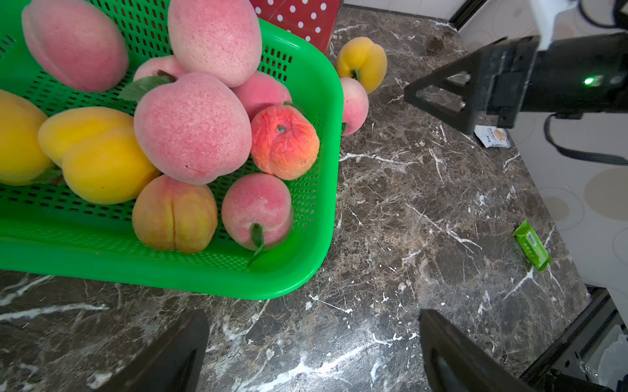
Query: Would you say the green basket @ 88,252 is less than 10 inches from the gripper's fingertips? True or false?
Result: true
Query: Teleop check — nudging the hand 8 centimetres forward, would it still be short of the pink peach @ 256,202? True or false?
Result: true
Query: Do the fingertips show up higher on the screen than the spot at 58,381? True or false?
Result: true
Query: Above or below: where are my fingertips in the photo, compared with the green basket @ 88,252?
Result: below
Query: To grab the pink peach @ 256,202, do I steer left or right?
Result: left
